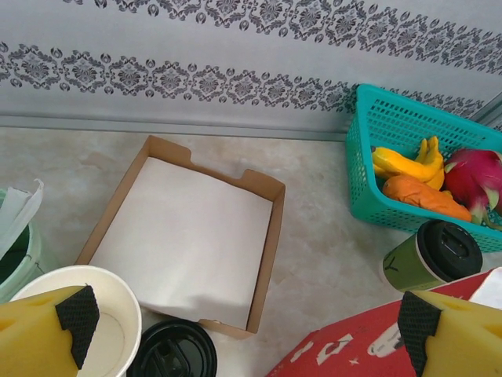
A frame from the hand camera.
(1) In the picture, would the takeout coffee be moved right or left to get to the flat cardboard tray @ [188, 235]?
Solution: Left
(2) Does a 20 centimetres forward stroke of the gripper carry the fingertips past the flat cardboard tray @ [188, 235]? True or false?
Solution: False
